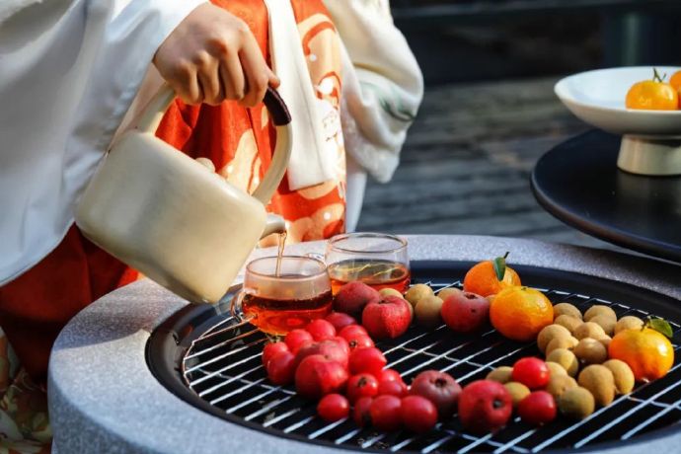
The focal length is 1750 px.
Q: Confirm or deny: the brown longan fruit at (598, 383) is wider than 0.2 ft.
A: nope
Q: teleop here, will the cream ceramic kettle fit between the pads at 0.3 ft open?
A: nope
Q: need width of the glass teacup at (284, 293)
A: 0.3 ft
Q: Tell me how far into the scene the cream ceramic kettle sits, measured from the camera.
A: 4.7 ft
Q: From the image, estimate how long the brown longan fruit at (598, 383) really is.
A: 0.1 ft
